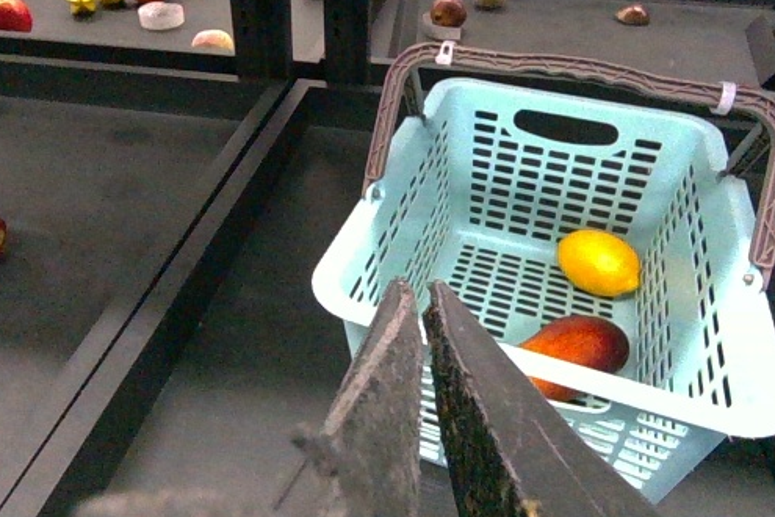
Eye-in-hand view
### If the handle were pushed to the lemon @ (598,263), would it move closer to the viewer or farther from the viewer?
farther

### To get to the lemon, does the handle need to travel up or down in the frame?
down

### Which side is the handle on compared to the lemon in the image, right or left?
right

### Is the width of the lemon over 4cm?
yes

